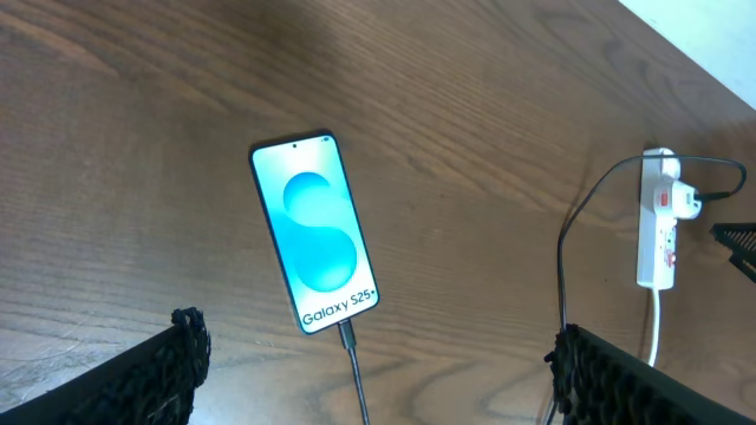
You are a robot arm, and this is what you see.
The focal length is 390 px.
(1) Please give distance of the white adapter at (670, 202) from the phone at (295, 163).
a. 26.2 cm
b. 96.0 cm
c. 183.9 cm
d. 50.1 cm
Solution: d.
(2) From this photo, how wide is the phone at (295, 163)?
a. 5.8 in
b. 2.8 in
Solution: b.
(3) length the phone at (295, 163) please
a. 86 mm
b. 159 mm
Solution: b.
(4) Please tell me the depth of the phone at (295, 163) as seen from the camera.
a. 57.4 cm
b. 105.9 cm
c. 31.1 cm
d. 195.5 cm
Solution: c.
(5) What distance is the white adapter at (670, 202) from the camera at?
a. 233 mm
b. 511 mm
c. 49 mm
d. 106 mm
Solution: b.
